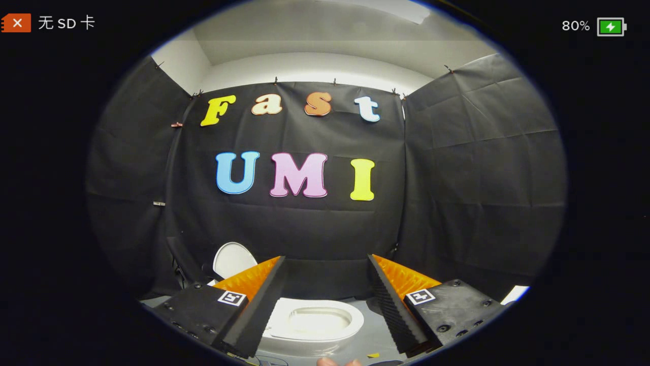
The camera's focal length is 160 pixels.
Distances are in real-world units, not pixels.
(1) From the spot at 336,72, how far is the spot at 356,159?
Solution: 104.9 centimeters.
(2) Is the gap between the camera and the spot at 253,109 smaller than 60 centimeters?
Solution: Nope.
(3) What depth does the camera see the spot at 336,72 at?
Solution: 120.3 centimeters.
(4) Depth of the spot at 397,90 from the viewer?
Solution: 126.6 centimeters.
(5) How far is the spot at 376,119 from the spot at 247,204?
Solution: 119.5 centimeters.
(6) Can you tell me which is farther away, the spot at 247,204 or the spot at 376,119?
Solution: The spot at 376,119.
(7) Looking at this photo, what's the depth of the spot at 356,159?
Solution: 110.8 centimeters.
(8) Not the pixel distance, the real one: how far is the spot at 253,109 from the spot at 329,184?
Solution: 90.2 centimeters.
